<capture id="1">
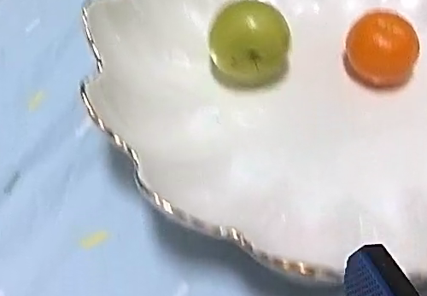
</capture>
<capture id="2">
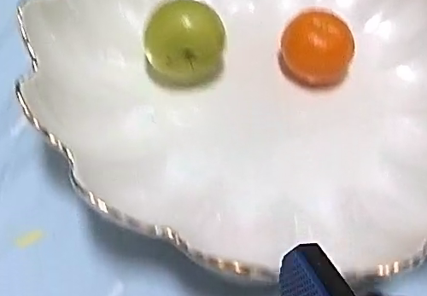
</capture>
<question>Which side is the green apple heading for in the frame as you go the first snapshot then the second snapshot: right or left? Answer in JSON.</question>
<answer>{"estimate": "left"}</answer>
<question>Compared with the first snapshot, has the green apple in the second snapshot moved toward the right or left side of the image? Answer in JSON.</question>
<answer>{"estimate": "left"}</answer>
